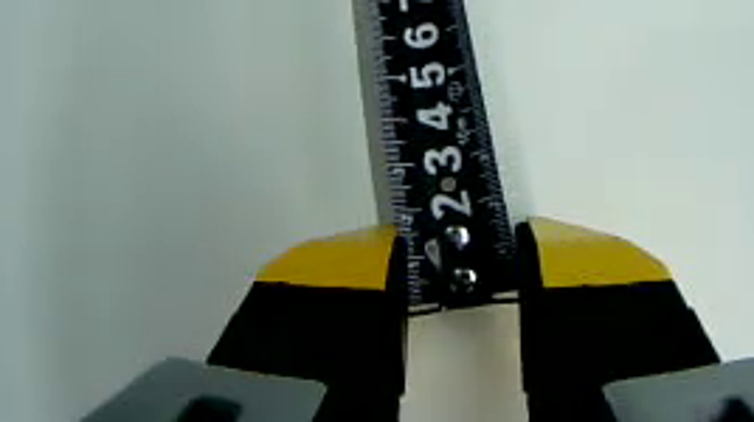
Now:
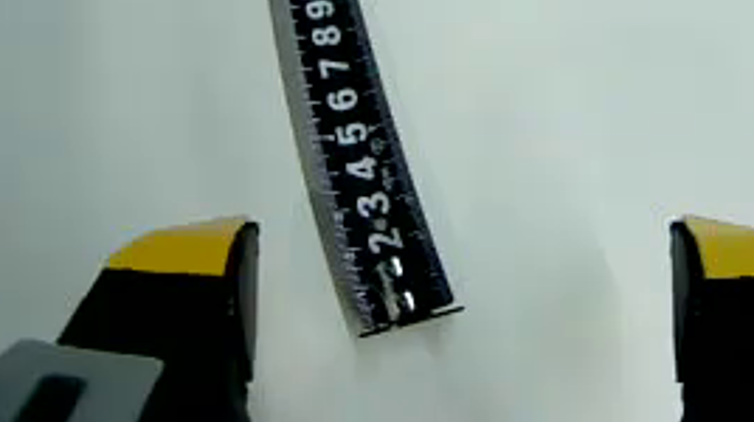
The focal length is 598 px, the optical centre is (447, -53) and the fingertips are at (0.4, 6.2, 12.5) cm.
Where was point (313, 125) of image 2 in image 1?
[383, 63]
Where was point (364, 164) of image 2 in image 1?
[438, 112]
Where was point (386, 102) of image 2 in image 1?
[470, 43]
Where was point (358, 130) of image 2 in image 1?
[435, 72]
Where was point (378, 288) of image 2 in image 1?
[434, 260]
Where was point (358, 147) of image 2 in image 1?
[433, 92]
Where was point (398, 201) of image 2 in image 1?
[471, 158]
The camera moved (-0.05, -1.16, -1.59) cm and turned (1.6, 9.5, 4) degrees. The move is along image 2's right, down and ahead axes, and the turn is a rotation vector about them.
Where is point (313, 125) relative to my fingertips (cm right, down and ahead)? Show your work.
Match in image 1: (383, 63)
Lens distortion: too large to triangulate
Estimated depth ≈ 15.3 cm
Right of the camera ≈ -3.6 cm
Down from the camera ≈ 4.8 cm
From the fingertips = (right, down, depth) - fingertips = (-3.6, 4.8, 15.3) - (0.4, 6.2, 12.5) = (-4.0, -1.4, 2.8) cm
If I closed now, would that point be between the fingertips? no
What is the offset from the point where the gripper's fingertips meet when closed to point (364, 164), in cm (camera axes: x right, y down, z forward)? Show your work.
Match in image 1: (438, 112)
Lens distortion: too large to triangulate
Estimated depth ≈ 14.6 cm
Right of the camera ≈ -2.1 cm
Down from the camera ≈ 5.6 cm
From the fingertips = (right, down, depth) - fingertips = (-2.1, 5.6, 14.6) - (0.4, 6.2, 12.5) = (-2.5, -0.6, 2.1) cm
If I closed now, would that point be between the fingertips? no
